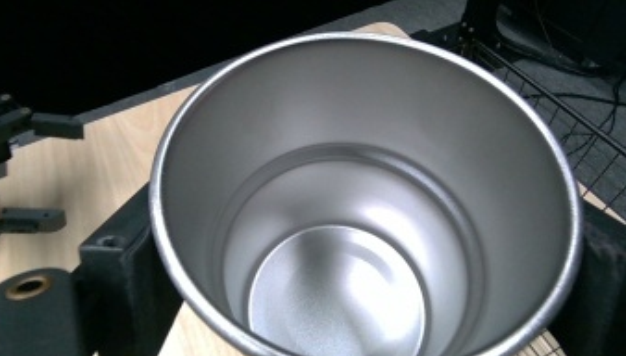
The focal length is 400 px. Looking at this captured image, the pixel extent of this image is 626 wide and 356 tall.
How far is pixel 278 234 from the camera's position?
12.1 centimetres

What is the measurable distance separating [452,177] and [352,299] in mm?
43

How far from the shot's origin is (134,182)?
0.41 meters

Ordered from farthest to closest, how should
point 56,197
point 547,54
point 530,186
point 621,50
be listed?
point 547,54
point 621,50
point 56,197
point 530,186

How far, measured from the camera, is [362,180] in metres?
0.12

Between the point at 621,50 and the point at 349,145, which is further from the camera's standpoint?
the point at 621,50

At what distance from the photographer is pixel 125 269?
62mm

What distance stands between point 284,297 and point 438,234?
45 millimetres

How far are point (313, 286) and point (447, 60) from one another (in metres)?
0.07

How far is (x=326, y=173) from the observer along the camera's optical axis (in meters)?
0.12

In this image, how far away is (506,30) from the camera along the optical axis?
1520mm

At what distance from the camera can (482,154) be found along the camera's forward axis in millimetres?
91

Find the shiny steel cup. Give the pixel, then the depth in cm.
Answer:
[365, 208], 12.0 cm

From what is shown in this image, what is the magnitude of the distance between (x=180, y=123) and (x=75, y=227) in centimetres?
36.7

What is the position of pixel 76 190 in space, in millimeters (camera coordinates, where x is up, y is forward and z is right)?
(-12, 406, -241)

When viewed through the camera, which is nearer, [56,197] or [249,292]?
[249,292]

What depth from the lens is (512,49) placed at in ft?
4.79

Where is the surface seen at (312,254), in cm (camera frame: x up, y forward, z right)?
(-2.3, 12.2, 0.0)
